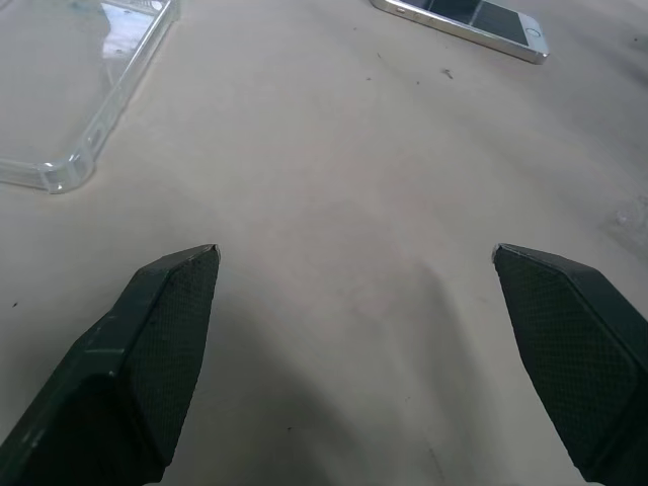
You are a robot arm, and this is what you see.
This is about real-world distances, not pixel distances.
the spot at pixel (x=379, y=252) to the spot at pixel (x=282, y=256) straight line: 0.032 m
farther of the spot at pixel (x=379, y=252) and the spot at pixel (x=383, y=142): The spot at pixel (x=383, y=142)
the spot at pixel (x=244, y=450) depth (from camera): 0.086 m
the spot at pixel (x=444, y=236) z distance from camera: 0.143 m
